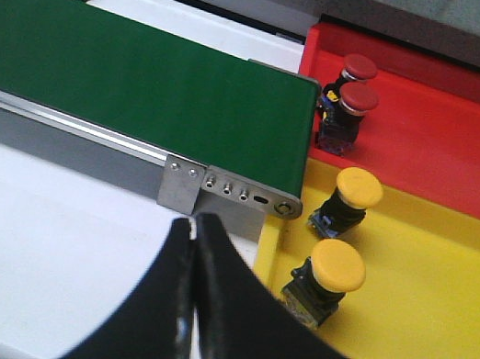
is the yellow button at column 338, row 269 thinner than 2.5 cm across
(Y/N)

N

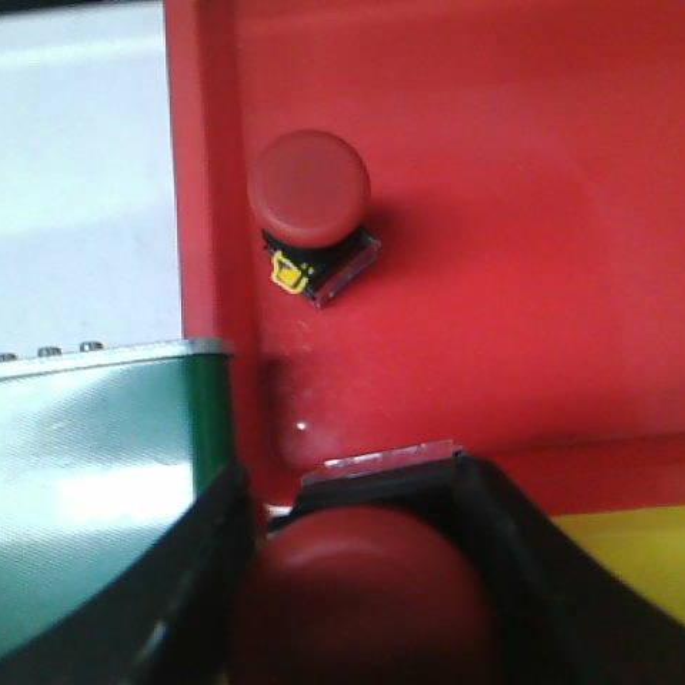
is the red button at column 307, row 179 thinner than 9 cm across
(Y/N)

Y

